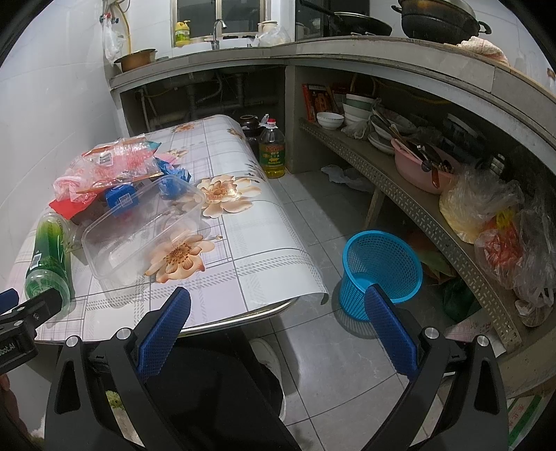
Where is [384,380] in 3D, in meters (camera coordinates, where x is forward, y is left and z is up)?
(0.465, -0.328, -0.469)

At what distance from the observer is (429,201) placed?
50.3 cm

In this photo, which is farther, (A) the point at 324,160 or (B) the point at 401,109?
(A) the point at 324,160

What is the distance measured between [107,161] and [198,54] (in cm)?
99.4

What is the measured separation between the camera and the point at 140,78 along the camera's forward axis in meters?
0.772

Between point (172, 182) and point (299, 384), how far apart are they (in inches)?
23.45

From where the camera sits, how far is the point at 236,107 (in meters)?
1.355

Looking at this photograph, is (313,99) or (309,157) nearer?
(313,99)

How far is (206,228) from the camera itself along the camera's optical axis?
0.263 m

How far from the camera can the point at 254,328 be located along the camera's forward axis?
623 millimetres

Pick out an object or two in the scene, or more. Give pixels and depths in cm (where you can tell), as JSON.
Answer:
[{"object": "concrete counter", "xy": [348, 51], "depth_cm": 43.8}, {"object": "sink tap", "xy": [215, 42]}, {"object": "pink basin", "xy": [419, 172], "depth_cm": 50.5}, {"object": "cooking-oil bottle", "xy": [273, 150], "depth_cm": 113.9}, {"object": "shelf", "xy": [400, 181], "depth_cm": 57.5}, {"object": "tiled floor", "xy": [313, 215], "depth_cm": 101.2}]

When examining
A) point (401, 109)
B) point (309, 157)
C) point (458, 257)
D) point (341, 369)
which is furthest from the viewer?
point (309, 157)

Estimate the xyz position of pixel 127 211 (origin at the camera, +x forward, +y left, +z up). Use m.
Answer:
(0.250, 0.213, 0.022)

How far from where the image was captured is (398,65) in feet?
1.061

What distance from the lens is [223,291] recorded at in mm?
197

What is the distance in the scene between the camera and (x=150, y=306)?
17.9cm

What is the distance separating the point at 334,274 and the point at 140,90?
5.546 feet

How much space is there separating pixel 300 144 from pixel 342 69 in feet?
2.033
